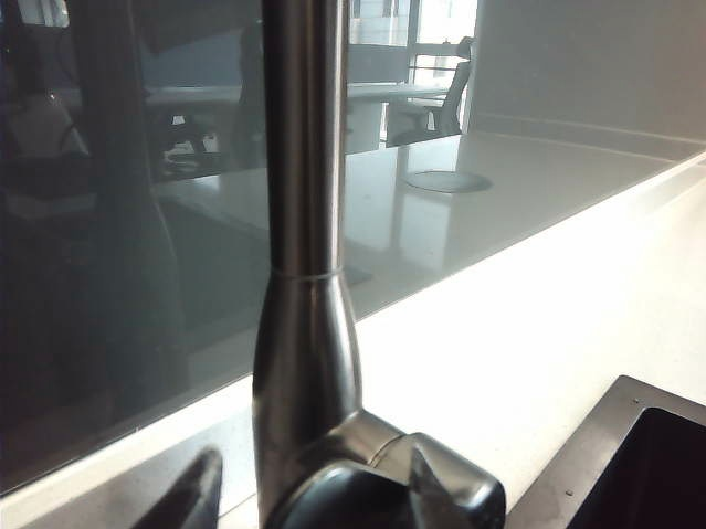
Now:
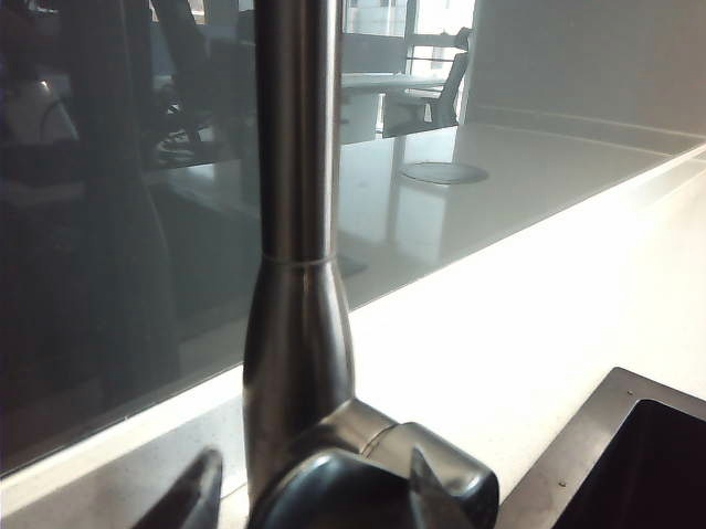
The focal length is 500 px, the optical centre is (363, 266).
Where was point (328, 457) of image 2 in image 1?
[338, 469]
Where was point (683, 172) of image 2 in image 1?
[686, 178]
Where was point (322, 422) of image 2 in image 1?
[330, 433]
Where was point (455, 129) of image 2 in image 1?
[458, 138]
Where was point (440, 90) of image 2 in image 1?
[443, 98]
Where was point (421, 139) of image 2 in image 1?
[424, 148]
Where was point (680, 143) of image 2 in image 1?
[682, 148]
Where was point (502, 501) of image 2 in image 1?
[509, 511]
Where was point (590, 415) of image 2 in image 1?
[597, 424]
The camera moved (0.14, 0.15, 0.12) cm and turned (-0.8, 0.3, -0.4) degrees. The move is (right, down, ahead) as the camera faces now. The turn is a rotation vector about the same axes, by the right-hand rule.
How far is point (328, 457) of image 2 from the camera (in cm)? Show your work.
Same point in image 1: (338, 469)
Lens distortion: small
With the camera's turn undone = (338, 469) rotated by (0.8, -0.3, 0.4) degrees = (334, 461)
Shift in x = 334 − 328 = 6 px, too small to triangulate
Depth ≈ 9.0 cm
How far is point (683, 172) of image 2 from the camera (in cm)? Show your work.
Same point in image 1: (686, 178)
Lens distortion: small
With the camera's turn undone = (686, 178) rotated by (0.8, -0.3, 0.4) degrees = (684, 173)
Shift in x = 684 − 683 = 1 px, too small to triangulate
Depth ≈ 82.6 cm
